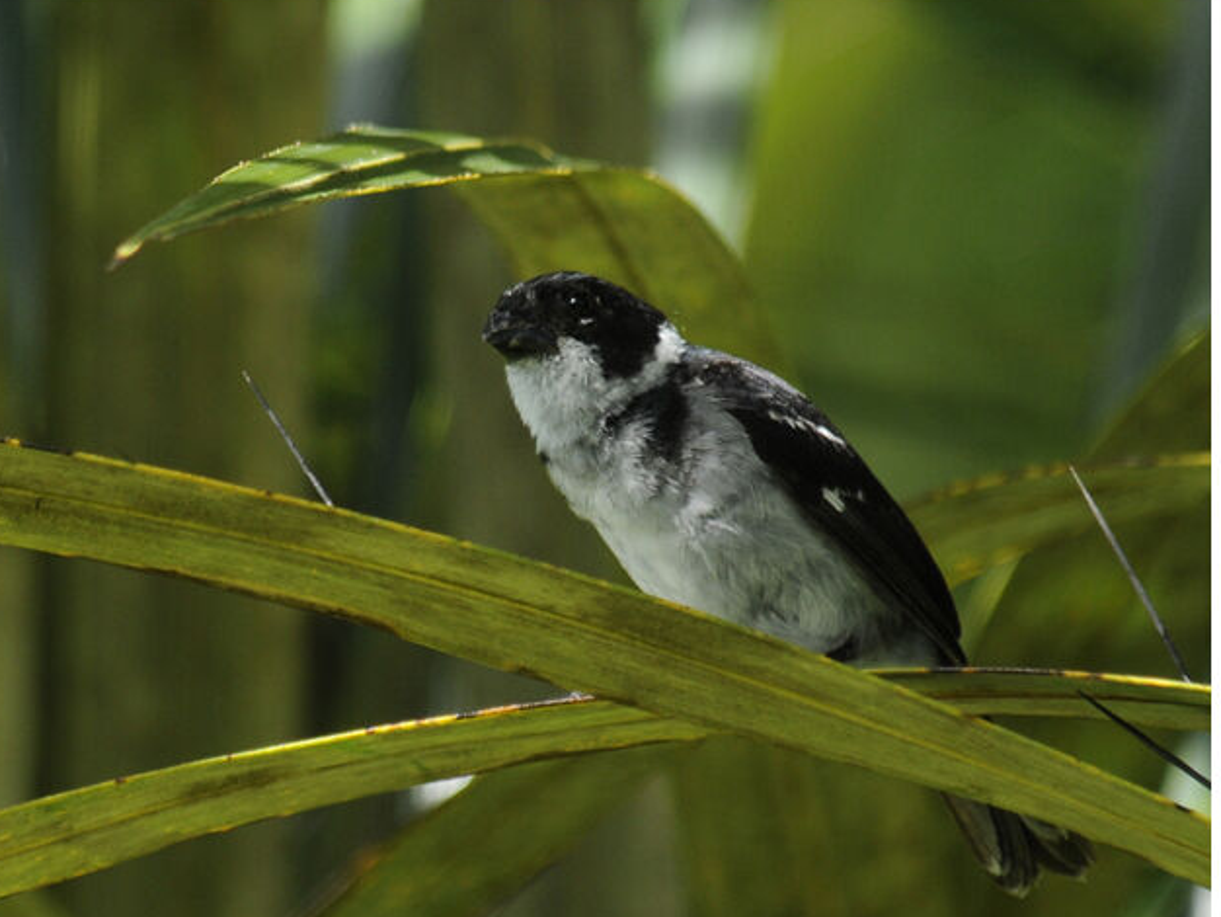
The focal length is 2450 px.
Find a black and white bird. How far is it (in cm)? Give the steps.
Location: (736, 506)
Endpoints: (508, 289), (1087, 845)
Apparent size = sqrt((1087 - 508)^2 + (845 - 289)^2) = 803 px
Real size: about 11.4 cm
Depth = focal length * real size / apparent size = 2450 * 11.4 / 803 = 34.8 cm
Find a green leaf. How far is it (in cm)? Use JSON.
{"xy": [328, 582], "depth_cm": 26.8}
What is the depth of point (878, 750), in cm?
27.9
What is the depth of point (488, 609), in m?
0.27
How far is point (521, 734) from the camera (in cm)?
28.2
